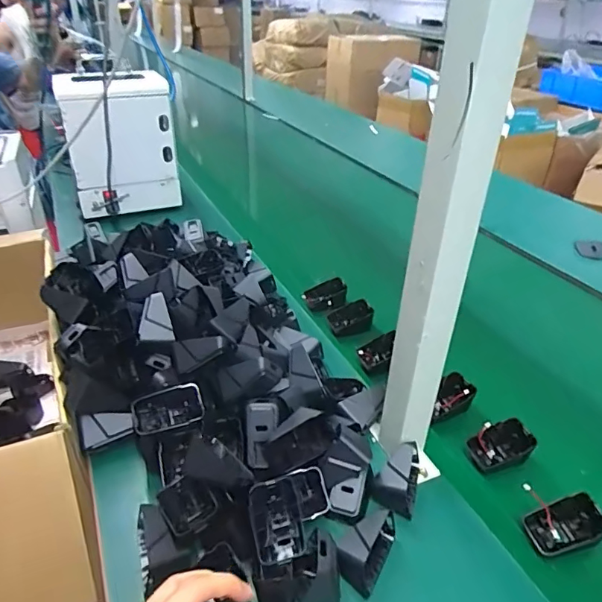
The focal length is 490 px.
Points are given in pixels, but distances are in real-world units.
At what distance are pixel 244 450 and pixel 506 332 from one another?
534mm

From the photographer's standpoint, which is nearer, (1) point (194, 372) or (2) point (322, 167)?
(1) point (194, 372)

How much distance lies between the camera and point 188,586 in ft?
1.165

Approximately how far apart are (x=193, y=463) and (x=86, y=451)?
5.34 inches

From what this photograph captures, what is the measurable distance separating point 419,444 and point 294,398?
0.492ft

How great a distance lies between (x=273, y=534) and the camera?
455 mm

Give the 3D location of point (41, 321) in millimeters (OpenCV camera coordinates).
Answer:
(-484, 38, 913)

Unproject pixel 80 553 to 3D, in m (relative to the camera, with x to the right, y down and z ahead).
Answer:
(-0.224, 0.257, 0.500)

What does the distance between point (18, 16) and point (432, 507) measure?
6.431 ft

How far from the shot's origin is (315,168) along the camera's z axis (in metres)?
2.615

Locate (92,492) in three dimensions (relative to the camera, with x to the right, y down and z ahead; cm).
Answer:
(-22.1, 20.3, 51.9)

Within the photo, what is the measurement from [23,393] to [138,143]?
21.68 inches

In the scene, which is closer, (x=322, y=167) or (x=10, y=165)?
(x=10, y=165)

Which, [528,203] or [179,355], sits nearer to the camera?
[179,355]

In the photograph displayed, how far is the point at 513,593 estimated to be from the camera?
42.4 cm

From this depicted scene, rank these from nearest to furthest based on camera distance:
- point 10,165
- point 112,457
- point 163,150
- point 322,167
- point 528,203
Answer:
point 112,457 < point 10,165 < point 163,150 < point 528,203 < point 322,167

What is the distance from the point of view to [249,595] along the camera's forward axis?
375 millimetres

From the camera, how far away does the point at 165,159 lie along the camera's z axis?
3.559ft

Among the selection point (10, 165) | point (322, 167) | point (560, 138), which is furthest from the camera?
point (322, 167)

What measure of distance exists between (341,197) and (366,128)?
0.818 m

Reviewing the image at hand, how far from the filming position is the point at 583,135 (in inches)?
90.85

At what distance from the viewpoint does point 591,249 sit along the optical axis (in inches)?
41.30

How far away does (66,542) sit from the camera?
498 mm
